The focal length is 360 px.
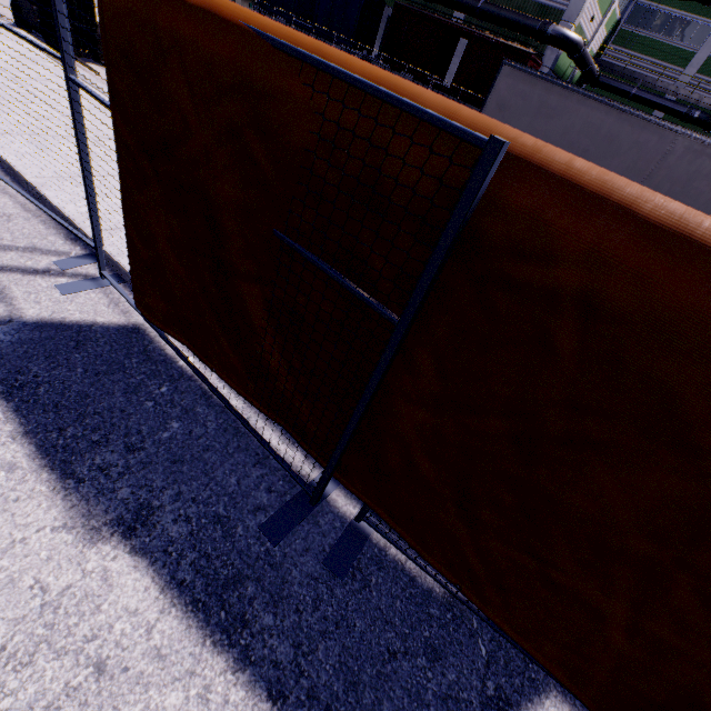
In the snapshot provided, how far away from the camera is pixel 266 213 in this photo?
165cm

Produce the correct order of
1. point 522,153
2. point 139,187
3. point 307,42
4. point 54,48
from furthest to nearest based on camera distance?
point 54,48, point 139,187, point 307,42, point 522,153

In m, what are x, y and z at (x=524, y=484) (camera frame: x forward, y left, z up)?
(1.48, -0.71, -0.54)

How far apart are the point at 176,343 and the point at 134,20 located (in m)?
2.12

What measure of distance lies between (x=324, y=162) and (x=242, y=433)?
1987mm

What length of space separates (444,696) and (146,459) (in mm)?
2209

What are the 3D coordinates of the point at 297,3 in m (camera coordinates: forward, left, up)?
(29.91, 4.91, 29.58)

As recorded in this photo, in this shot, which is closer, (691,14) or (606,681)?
(606,681)

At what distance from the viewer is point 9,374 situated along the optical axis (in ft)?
7.98

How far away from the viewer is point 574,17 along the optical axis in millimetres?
24250

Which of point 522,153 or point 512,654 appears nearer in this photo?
point 522,153

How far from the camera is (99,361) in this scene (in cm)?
272

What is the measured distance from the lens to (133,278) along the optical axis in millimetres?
2596

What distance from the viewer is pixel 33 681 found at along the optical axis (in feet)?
4.96

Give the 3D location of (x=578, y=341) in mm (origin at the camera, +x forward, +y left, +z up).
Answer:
(1151, -721, 45)

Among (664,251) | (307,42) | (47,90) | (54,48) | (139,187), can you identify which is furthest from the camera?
(54,48)

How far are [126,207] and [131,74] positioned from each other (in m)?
0.76

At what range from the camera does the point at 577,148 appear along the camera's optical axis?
15141mm

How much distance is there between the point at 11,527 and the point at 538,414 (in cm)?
262

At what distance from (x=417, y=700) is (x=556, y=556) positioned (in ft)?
3.71

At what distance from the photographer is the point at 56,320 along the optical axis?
9.43 feet

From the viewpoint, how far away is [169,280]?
7.72ft

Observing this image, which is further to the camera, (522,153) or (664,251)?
(522,153)
